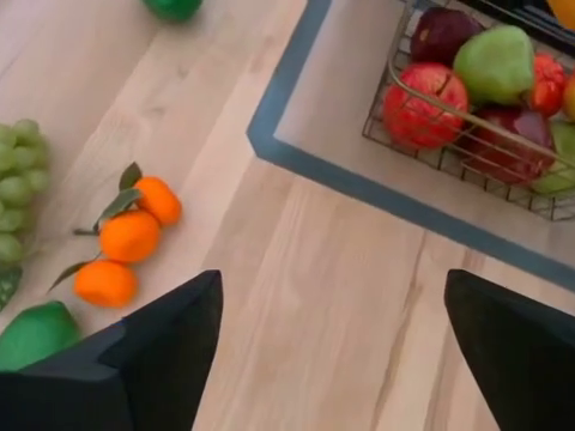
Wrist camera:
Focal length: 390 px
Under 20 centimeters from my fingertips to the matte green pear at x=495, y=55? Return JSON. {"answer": false}
